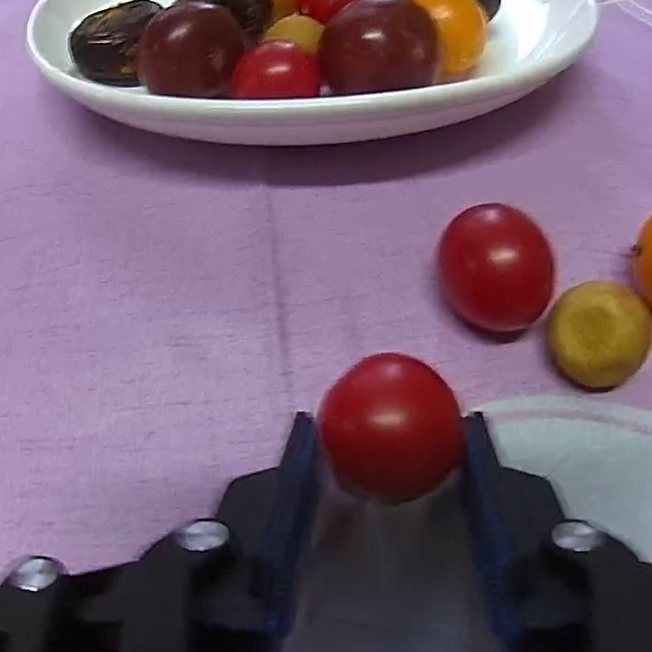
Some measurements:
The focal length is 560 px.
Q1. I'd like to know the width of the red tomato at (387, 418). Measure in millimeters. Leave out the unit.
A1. 28

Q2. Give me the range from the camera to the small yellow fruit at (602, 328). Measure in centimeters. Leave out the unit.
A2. 12.7

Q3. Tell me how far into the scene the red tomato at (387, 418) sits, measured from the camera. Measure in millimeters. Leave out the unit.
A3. 106

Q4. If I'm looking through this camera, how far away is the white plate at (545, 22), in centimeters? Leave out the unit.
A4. 23.2

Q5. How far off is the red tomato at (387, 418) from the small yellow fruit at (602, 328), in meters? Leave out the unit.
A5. 0.057

